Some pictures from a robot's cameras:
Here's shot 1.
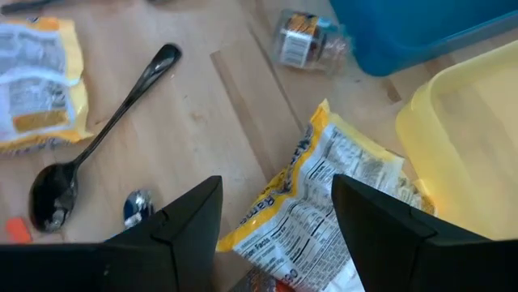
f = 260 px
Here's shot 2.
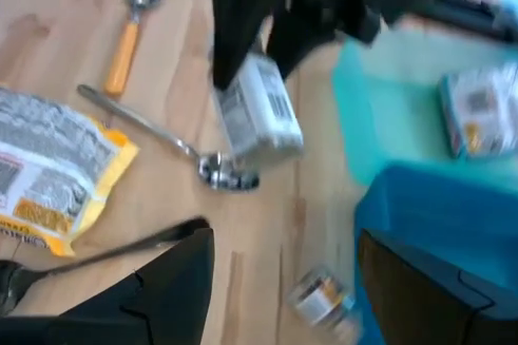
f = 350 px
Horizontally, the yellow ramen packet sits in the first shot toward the left.
